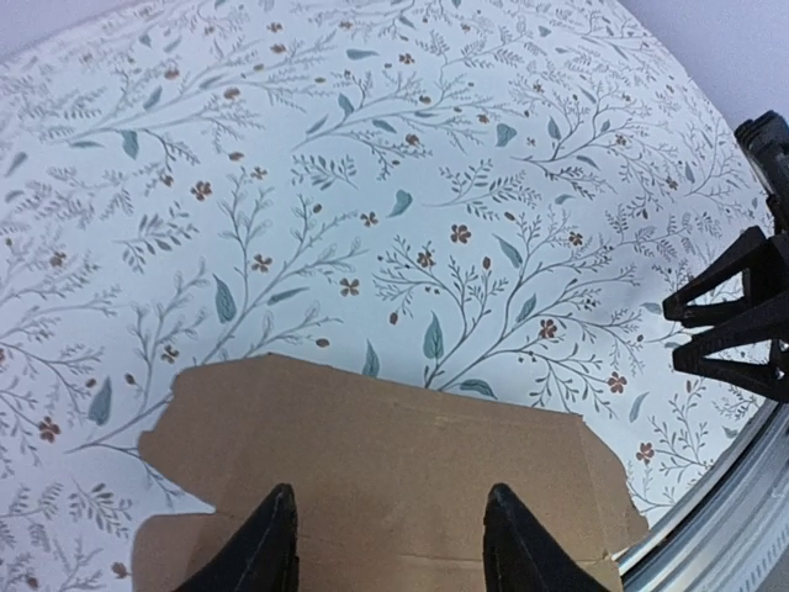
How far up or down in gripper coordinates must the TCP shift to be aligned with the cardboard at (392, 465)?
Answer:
Down by 56 mm
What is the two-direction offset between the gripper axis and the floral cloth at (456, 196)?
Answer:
Right by 51 mm, up by 17 mm
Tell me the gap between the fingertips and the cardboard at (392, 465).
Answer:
84 mm
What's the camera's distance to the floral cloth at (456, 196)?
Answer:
324 mm
